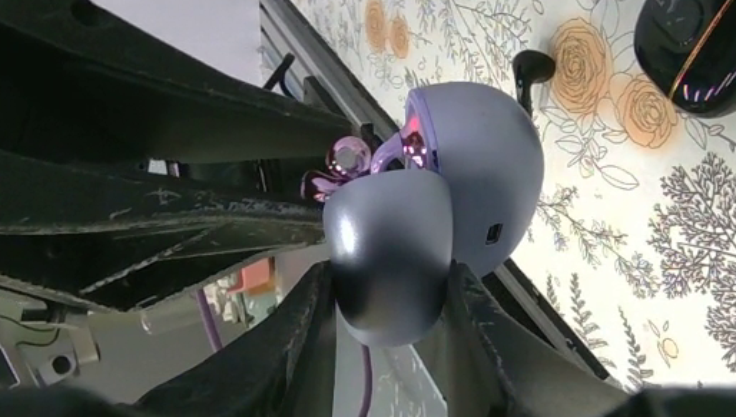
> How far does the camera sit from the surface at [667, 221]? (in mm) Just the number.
220
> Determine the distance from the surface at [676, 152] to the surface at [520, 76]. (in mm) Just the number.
76
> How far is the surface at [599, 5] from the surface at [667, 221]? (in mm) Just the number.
86
